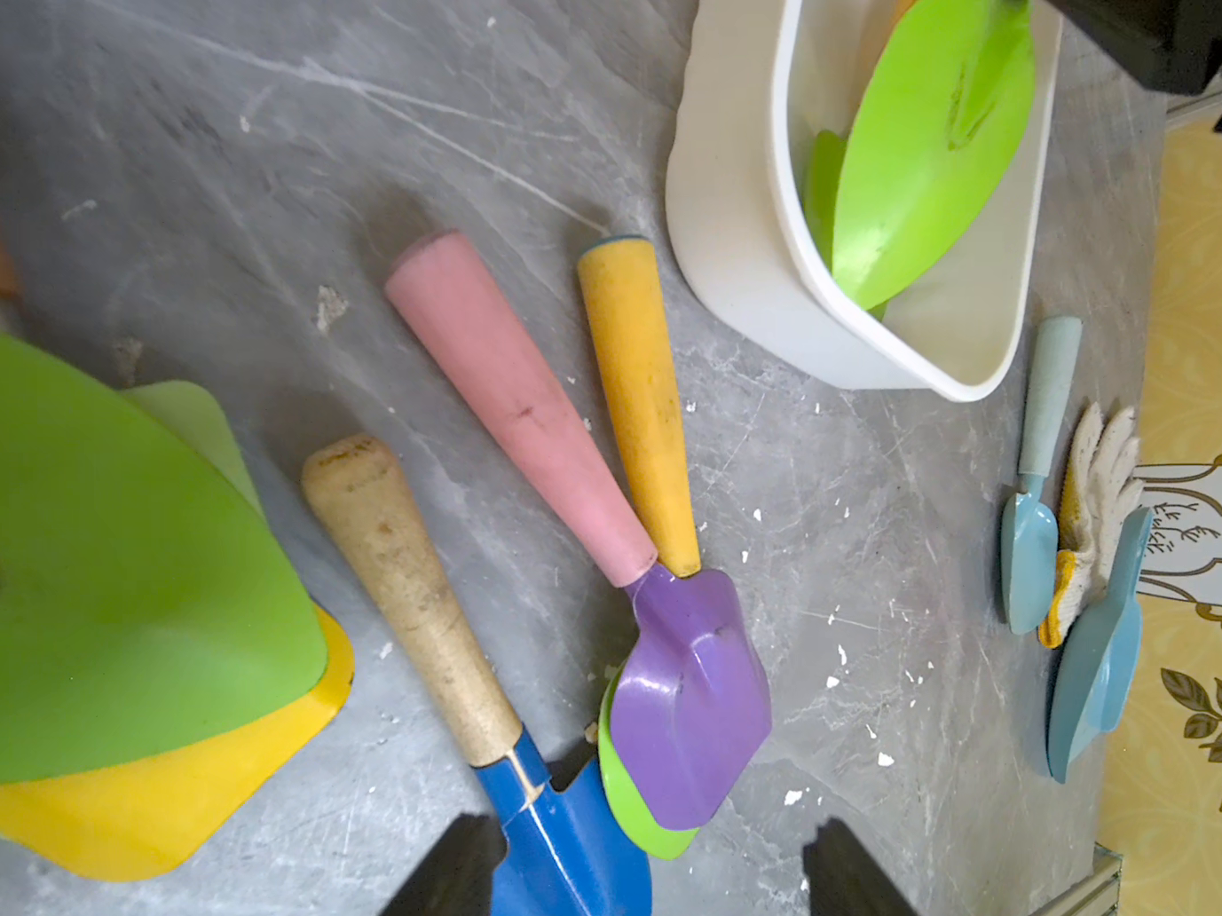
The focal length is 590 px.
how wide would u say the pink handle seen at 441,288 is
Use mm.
22 mm.
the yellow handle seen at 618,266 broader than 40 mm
Nope.
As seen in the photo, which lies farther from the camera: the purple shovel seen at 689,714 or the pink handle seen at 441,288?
The purple shovel.
